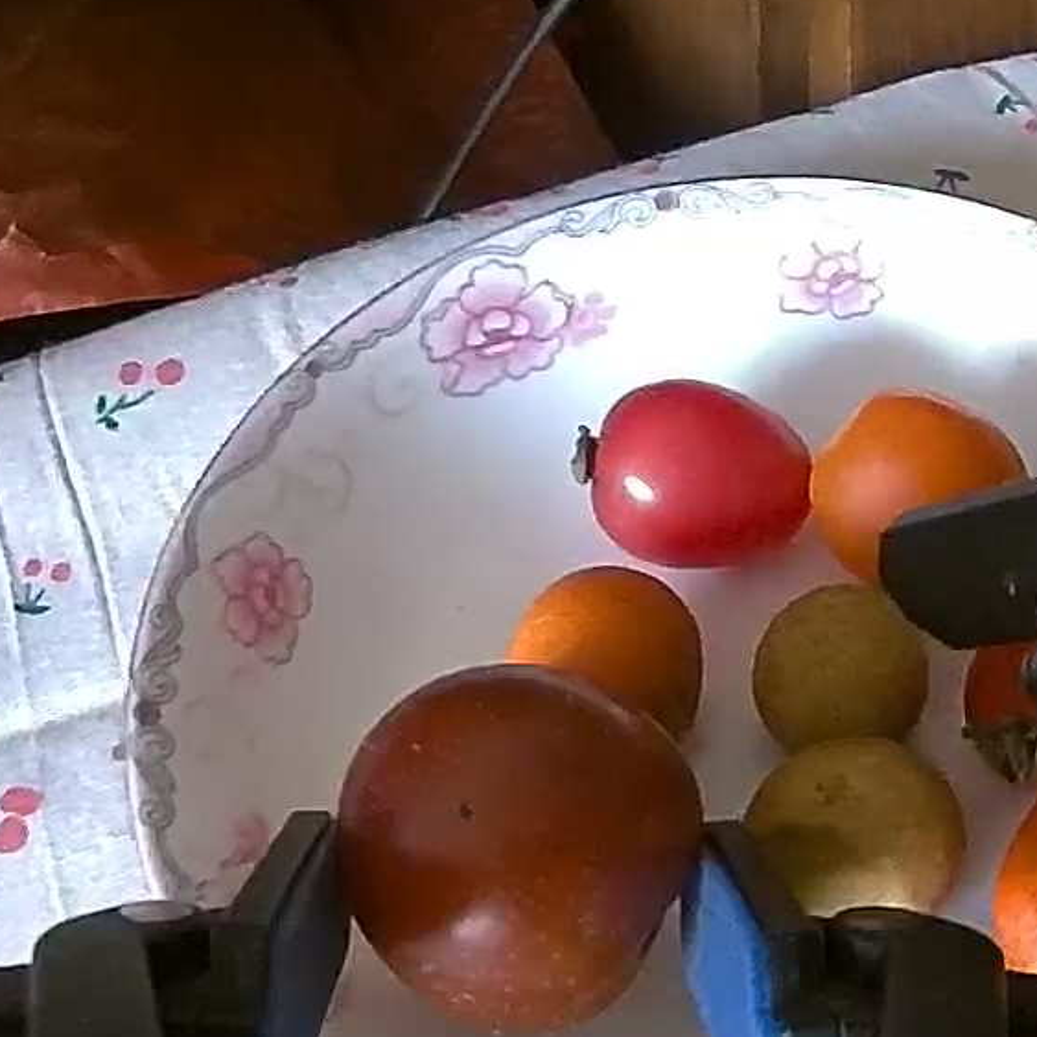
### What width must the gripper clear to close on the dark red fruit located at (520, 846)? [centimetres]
Side to side, the width of the dark red fruit located at (520, 846) is about 3.7 cm.

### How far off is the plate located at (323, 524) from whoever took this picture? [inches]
From the viewpoint of this photo, the plate located at (323, 524) is 8.6 in away.

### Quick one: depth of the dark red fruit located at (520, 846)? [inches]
Looking through the camera, the dark red fruit located at (520, 846) is about 5.3 in away.

